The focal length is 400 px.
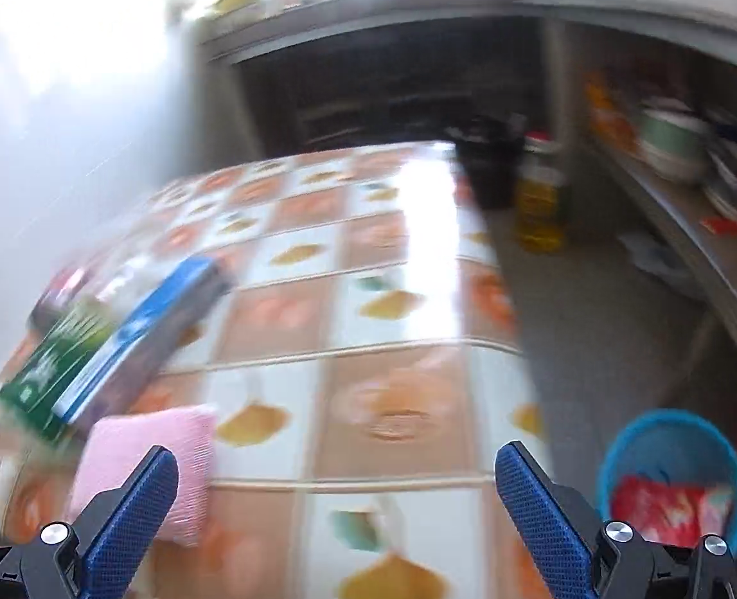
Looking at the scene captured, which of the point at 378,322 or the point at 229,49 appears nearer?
the point at 378,322

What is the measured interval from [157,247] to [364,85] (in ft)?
3.92

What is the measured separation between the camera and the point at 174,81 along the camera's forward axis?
856mm

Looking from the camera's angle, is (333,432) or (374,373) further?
(374,373)

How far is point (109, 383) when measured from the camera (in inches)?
9.85

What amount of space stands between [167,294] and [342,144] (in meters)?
1.45

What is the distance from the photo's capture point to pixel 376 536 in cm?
16.9

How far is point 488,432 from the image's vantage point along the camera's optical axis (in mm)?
206

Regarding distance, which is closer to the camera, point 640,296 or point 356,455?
point 356,455

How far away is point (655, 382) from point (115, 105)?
129.4 cm

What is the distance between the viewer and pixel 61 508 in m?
0.20

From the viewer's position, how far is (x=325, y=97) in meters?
1.47

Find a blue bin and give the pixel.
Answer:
(674,478)

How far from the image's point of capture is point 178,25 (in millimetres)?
853

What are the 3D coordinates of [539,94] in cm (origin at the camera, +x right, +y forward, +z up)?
(64.4, 124.2, 78.0)

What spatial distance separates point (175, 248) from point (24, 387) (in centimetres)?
28.9

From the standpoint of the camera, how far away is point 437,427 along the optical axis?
8.37 inches

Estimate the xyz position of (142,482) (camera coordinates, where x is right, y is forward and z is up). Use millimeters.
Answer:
(-58, 82, -46)
